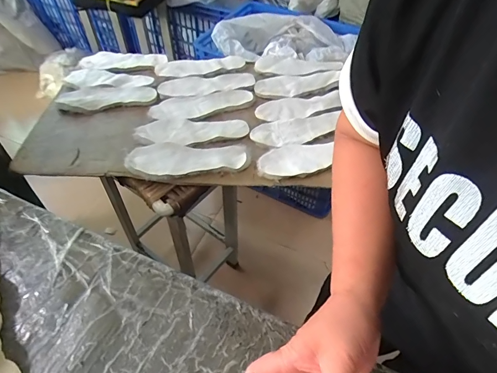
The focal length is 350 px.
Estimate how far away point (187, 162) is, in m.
0.78
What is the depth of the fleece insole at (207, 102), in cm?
91.2
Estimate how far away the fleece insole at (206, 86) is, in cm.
98.6
